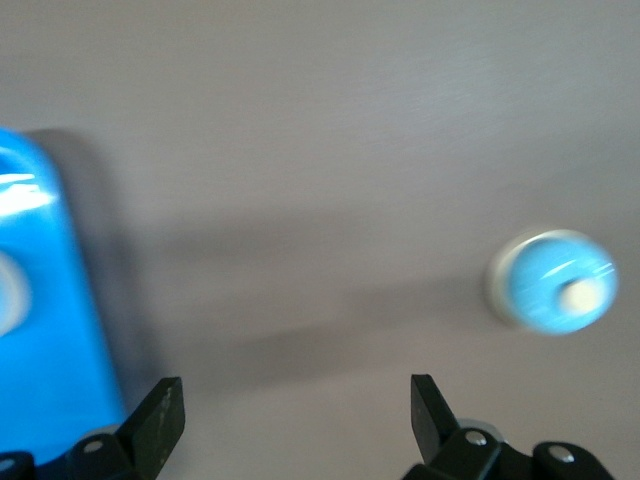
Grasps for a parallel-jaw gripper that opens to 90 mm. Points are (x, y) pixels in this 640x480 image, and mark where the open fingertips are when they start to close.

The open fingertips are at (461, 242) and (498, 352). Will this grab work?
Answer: No

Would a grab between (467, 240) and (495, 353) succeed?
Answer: No

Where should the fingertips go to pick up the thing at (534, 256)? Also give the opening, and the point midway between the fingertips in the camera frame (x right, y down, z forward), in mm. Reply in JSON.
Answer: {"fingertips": [[508, 335], [575, 222]], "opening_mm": 82, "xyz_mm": [137, 24, 241]}

